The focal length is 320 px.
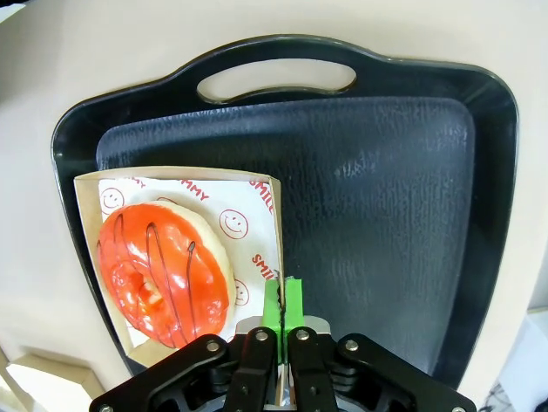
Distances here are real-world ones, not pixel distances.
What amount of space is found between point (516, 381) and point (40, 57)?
212.7 cm

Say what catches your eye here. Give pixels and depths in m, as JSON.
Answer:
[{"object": "donut", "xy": [164, 276], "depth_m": 0.145}]

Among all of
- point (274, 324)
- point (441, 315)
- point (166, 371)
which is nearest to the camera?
point (166, 371)

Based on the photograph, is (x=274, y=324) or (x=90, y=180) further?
(x=90, y=180)

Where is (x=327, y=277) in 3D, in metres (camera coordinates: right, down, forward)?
(0.036, 0.048, 0.207)

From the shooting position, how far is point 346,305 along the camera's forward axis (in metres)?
0.214

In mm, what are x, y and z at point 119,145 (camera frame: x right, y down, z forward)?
(-98, -39, 183)

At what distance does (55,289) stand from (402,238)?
292 millimetres

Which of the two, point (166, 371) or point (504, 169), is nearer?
point (166, 371)

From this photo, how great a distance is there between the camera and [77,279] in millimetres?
226

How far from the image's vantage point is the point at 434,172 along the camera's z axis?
7.13 inches

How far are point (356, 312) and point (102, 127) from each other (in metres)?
0.215

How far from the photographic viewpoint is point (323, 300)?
21.3 cm

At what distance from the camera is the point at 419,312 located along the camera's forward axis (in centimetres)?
21.7

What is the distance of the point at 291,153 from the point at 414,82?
0.268 feet

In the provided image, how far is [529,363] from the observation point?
3.675ft

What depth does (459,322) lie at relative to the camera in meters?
0.211

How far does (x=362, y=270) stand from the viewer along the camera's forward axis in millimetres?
205
